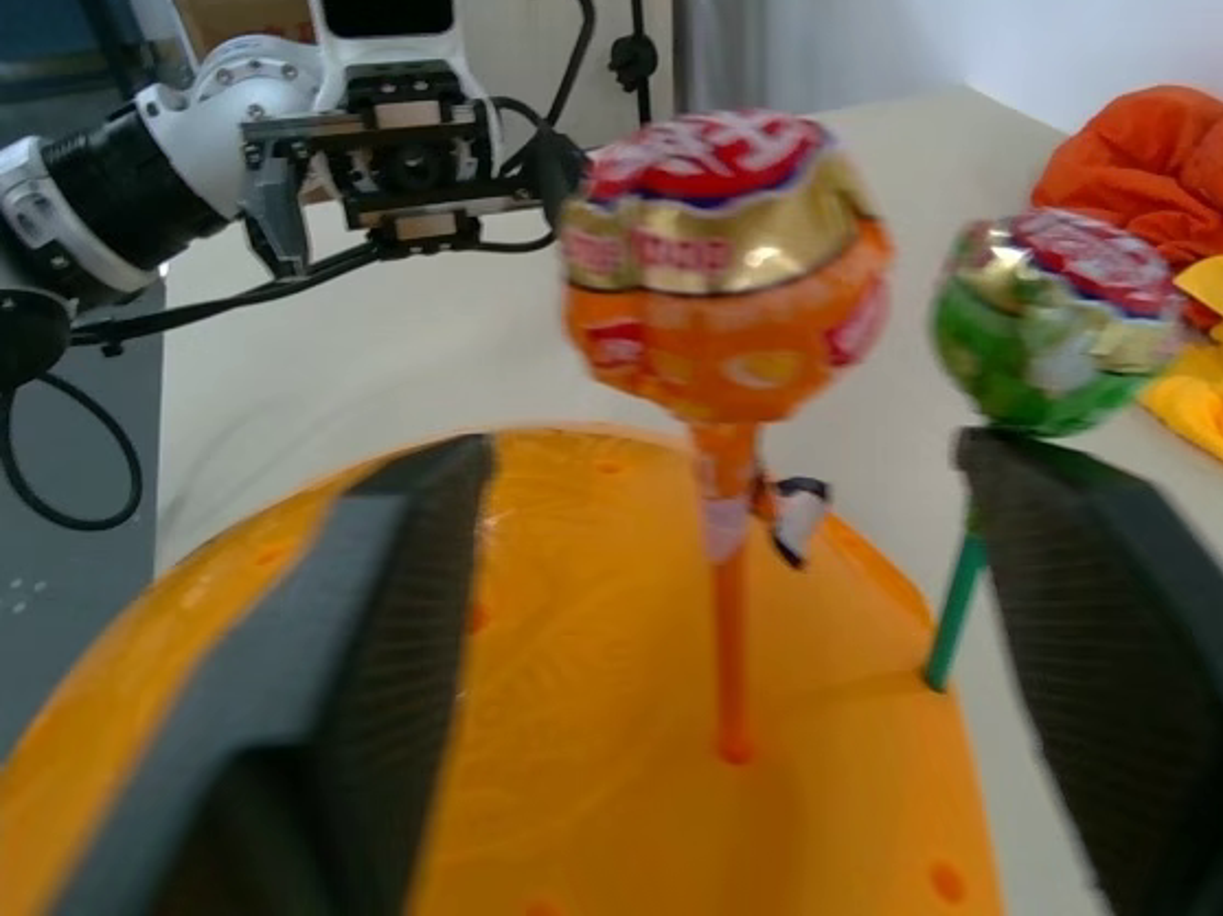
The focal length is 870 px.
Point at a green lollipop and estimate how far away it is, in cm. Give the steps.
Location: (1053, 321)
Edges: (943, 282), (1161, 367)
Size in pixels = √((1161 - 943)² + (367 - 282)²) = 234 px
Physical size ≈ 2.7 cm
Distance from the camera = focal length · physical size / size in pixels = 870 · 2.7 / 234 = 10.0 cm
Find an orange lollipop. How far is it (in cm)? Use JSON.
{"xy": [724, 270], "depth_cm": 9.1}
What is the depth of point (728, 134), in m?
0.10
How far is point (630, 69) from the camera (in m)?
1.09
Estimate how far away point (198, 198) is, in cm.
35.3
